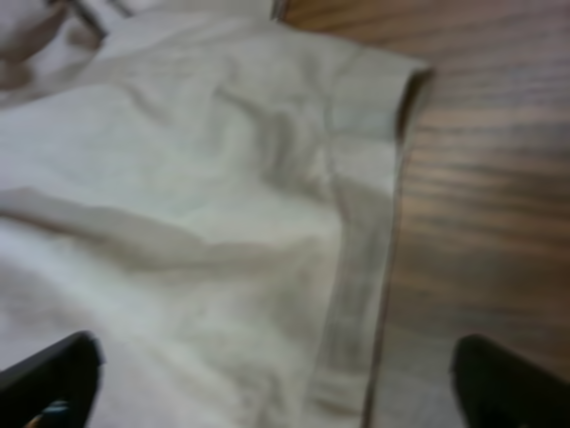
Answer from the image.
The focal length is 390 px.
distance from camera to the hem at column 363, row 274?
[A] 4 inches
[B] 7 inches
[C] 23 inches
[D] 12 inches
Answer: [B] 7 inches
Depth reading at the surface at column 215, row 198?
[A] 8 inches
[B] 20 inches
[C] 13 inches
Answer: [A] 8 inches
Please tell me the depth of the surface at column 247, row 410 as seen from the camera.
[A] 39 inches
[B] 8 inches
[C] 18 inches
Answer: [B] 8 inches
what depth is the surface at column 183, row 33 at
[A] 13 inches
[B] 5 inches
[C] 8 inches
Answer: [C] 8 inches
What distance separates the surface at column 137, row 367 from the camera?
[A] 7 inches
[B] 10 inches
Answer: [B] 10 inches
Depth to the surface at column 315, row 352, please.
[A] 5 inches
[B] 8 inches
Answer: [B] 8 inches
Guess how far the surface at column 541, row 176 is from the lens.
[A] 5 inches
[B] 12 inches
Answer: [A] 5 inches
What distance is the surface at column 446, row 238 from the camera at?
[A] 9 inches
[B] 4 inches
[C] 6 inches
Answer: [C] 6 inches
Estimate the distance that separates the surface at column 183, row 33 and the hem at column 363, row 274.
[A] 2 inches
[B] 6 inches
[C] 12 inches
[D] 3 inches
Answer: [B] 6 inches
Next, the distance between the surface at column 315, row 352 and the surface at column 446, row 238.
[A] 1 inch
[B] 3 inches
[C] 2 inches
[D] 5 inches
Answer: [B] 3 inches
